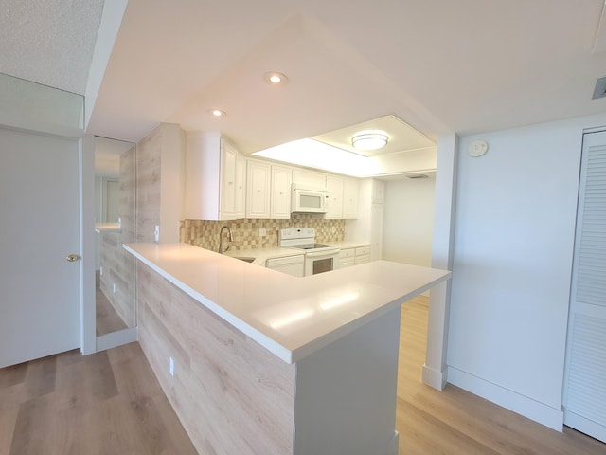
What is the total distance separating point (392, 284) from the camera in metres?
1.20

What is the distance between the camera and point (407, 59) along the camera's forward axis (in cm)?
109

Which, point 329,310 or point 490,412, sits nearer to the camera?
point 329,310

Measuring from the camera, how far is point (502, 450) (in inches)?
61.2

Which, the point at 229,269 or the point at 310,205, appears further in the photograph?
the point at 310,205

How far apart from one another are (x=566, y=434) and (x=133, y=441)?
2.87 m

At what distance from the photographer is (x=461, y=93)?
1377 millimetres

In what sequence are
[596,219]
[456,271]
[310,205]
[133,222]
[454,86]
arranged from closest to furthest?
[454,86]
[596,219]
[456,271]
[133,222]
[310,205]

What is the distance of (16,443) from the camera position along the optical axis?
4.80 ft

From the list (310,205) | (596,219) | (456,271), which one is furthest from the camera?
(310,205)

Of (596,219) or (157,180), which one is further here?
(157,180)

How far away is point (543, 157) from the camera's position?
175cm

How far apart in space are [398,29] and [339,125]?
1.08 metres

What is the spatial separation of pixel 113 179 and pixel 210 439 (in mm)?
2611

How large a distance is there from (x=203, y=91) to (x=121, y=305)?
8.61 feet

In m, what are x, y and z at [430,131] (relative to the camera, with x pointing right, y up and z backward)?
(1.09, 0.82, -2.08)

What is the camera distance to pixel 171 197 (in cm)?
220

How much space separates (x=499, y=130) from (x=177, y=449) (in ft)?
10.3

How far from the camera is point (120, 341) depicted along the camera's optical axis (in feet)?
8.46

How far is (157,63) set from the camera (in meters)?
1.17

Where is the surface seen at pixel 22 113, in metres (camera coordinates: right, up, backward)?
(-2.34, 0.95, -2.04)

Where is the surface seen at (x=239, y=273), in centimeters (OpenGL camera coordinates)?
(-36, -26, -138)

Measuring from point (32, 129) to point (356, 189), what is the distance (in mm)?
4453
